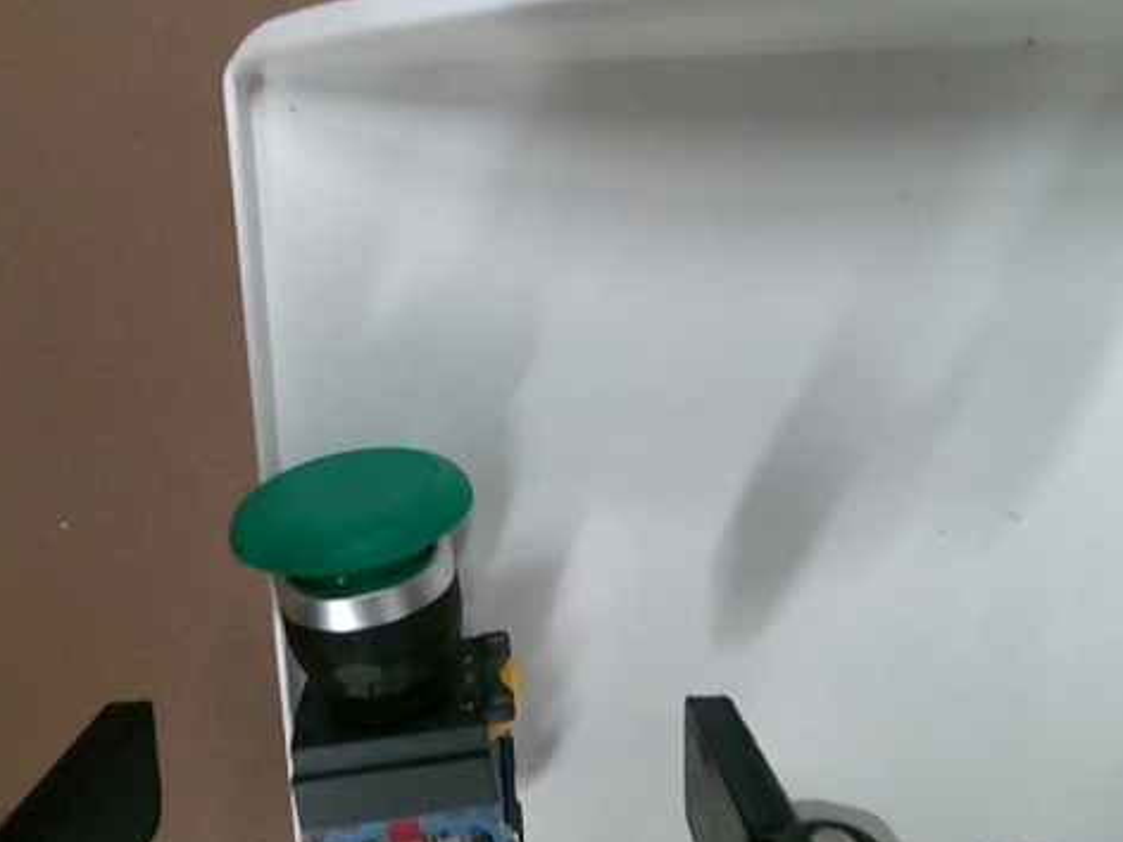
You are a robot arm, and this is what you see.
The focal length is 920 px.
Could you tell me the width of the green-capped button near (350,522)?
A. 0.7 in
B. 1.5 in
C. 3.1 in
B
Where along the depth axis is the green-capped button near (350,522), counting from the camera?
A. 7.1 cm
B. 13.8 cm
B
